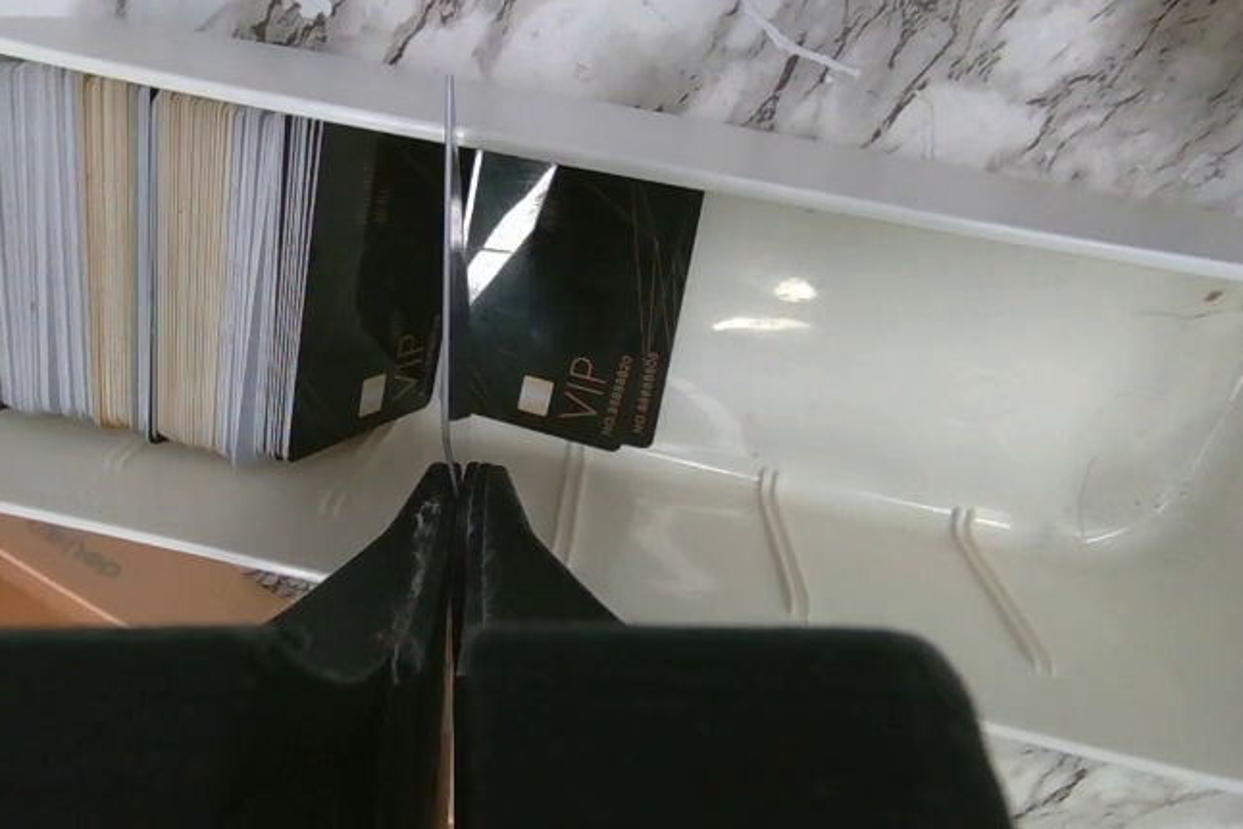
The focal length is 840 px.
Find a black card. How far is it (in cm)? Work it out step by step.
Location: (578, 233)
Opposite edges: (469, 285), (677, 324)
Apparent span = √((677 − 469)² + (324 − 285)²) = 212 px
Actual span ≈ 5.5 cm
Depth = focal length × actual span ÷ apparent span = 840 × 5.5 ÷ 212 = 21.8 cm
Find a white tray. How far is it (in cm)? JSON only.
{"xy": [980, 454], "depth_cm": 22.4}
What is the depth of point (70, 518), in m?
0.182
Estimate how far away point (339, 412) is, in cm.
20.7
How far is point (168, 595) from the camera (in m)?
0.261
